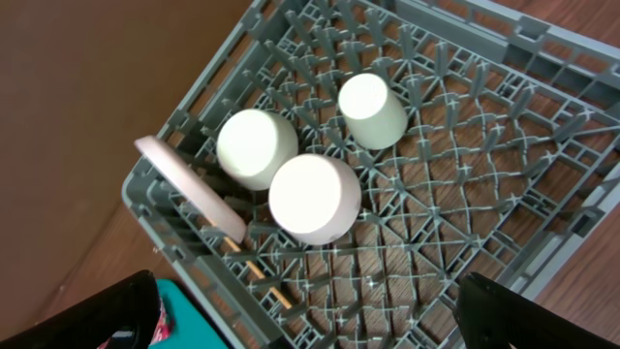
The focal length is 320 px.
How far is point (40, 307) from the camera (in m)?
0.629
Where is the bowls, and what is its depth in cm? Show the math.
Position in the image: (314, 197)
Endpoints: (277, 172), (353, 223)
Apparent size = √((353 - 277)² + (223 - 172)²) = 92 px
Physical size ≈ 11.2 cm
Depth = focal length × physical size / apparent size = 320 × 11.2 / 92 = 39.0 cm
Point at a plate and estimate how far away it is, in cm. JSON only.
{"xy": [189, 189], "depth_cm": 32.5}
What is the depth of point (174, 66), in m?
0.525
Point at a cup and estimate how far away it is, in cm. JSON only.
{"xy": [373, 110], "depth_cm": 34.7}
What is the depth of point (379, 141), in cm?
39.4
